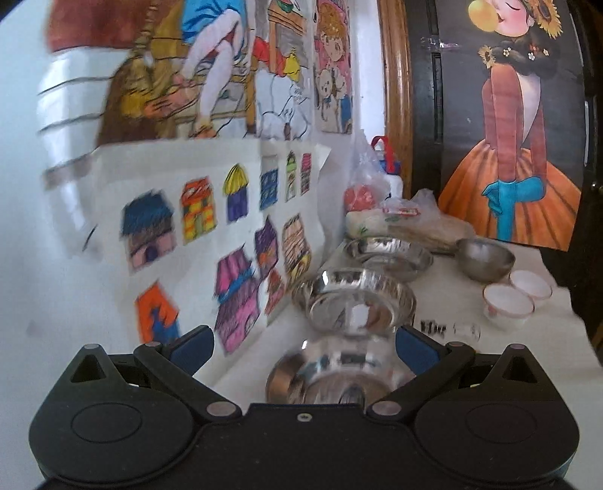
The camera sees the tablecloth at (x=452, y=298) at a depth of 405 mm.
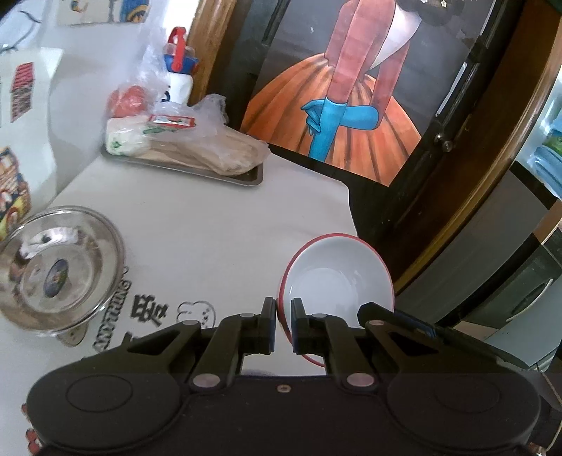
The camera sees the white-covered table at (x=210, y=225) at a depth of 355 mm.
